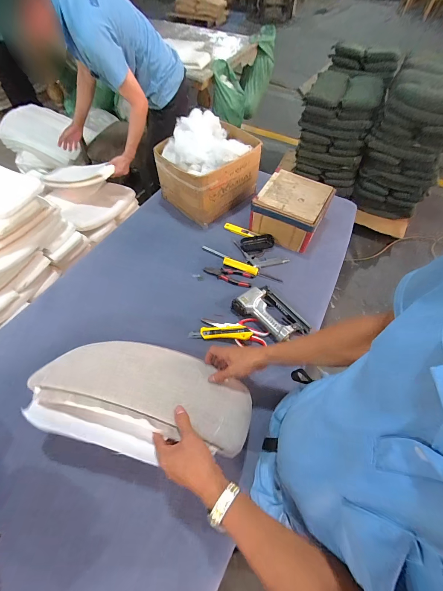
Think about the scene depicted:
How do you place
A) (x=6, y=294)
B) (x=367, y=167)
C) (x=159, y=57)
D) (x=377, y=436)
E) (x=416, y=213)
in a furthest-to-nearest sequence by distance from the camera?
(x=416, y=213) → (x=367, y=167) → (x=159, y=57) → (x=6, y=294) → (x=377, y=436)

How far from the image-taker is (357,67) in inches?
61.83

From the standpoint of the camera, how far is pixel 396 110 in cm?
144.9

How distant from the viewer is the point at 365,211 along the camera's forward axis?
189.3 centimetres

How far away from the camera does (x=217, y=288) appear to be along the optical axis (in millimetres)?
806

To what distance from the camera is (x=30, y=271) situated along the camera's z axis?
1.21m

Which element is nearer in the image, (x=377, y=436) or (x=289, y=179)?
(x=377, y=436)

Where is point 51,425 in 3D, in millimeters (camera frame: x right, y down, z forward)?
(-310, 235, 479)

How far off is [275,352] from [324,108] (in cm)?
179.5

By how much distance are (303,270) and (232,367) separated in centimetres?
44.8

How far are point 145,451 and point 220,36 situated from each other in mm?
2875

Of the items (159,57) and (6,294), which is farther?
(159,57)

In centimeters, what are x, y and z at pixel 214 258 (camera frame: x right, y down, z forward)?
(-2.5, -12.4, 87.3)

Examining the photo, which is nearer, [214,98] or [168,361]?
[168,361]

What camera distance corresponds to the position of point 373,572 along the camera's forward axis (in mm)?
212

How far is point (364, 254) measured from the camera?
1882mm

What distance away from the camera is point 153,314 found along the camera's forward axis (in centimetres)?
76.9

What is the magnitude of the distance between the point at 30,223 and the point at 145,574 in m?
1.22

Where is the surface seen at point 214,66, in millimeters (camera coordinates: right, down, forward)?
(-48, -1651, 1905)

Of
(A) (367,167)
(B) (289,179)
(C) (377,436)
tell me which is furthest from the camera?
(A) (367,167)

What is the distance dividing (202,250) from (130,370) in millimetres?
472

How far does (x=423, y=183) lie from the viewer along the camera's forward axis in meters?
1.70

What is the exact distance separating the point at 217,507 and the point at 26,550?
386 millimetres
